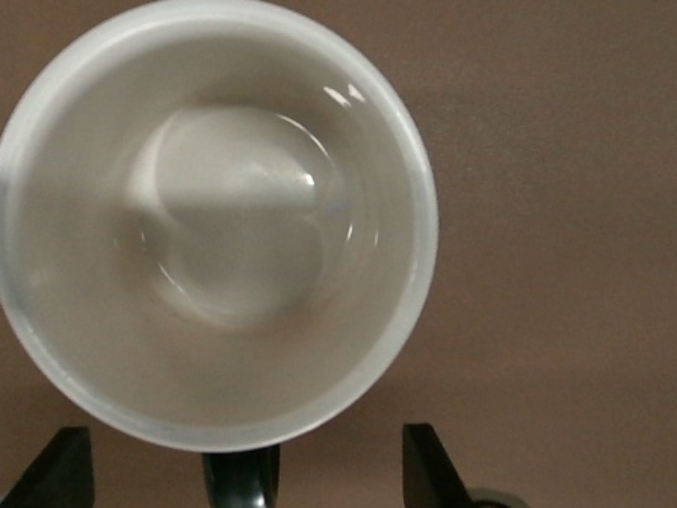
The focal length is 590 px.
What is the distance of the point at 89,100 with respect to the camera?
0.15 m

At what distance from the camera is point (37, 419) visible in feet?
0.69

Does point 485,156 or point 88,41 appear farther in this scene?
point 485,156

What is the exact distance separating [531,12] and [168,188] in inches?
5.57

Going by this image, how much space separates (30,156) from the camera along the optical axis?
0.14m

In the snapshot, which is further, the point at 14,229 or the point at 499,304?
the point at 499,304

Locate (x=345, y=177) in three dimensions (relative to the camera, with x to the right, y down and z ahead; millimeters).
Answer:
(2, -26, 198)

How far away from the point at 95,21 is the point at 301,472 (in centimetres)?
18.0

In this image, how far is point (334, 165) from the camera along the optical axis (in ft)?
0.65

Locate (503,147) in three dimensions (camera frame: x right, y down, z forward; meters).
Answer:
(0.058, -0.038, 0.213)

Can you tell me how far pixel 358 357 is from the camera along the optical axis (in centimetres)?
15.9

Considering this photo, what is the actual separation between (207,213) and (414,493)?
11.1 centimetres

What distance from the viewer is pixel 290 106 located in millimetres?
190

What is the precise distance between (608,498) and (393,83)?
171 mm

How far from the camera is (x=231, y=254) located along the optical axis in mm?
202

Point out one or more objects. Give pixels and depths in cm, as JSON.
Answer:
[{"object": "mug", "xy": [210, 224], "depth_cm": 20.0}]

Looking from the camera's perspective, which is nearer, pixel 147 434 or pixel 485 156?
pixel 147 434

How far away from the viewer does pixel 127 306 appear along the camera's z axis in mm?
180
